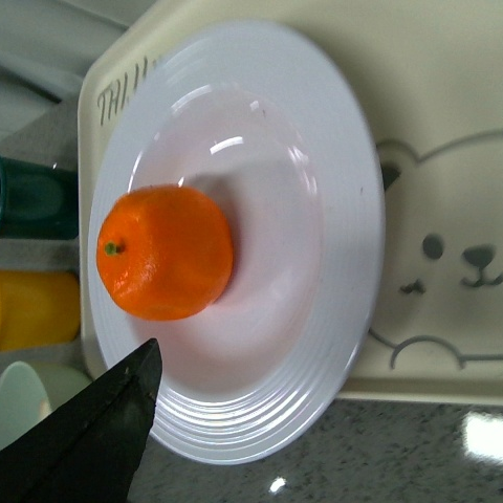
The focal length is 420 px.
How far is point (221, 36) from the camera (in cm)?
21.6
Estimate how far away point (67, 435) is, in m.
0.068
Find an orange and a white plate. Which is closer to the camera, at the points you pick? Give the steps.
Orange: pixel (165, 252), depth ≈ 19.8 cm
White plate: pixel (246, 117), depth ≈ 23.0 cm
Depths: 19.8 < 23.0
Closer: orange
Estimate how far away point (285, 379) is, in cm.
18.5
